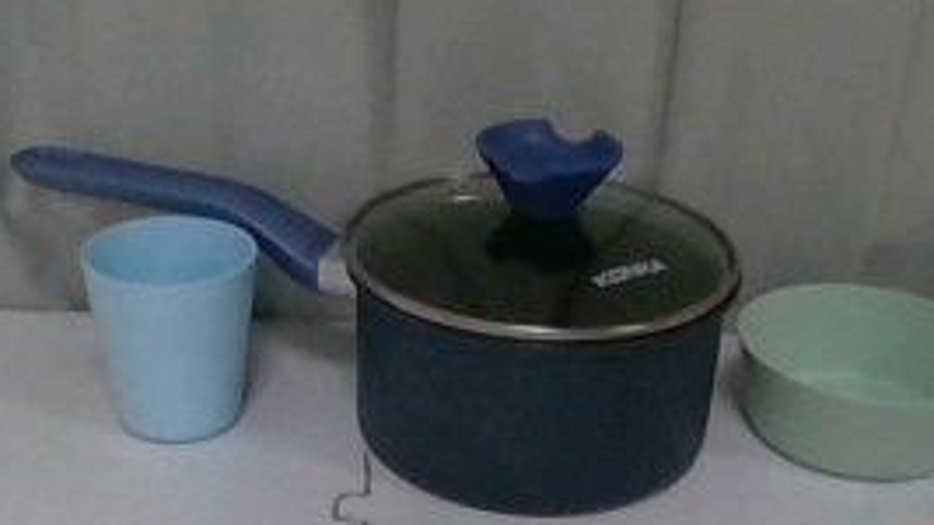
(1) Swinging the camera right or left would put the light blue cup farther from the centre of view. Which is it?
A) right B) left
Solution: A) right
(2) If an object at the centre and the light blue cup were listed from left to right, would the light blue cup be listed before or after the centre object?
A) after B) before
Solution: B) before
